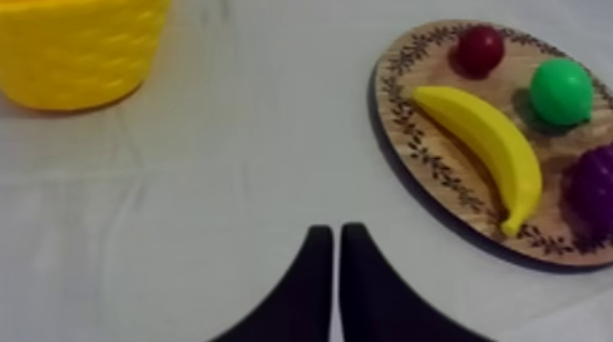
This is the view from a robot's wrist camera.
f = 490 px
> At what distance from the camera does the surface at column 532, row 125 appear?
~447 mm
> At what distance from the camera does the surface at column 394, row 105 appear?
~426 mm
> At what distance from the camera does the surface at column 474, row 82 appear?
~481 mm
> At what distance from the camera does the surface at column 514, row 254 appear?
~346 mm
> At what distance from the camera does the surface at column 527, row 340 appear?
~297 mm
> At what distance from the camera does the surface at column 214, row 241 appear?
~329 mm
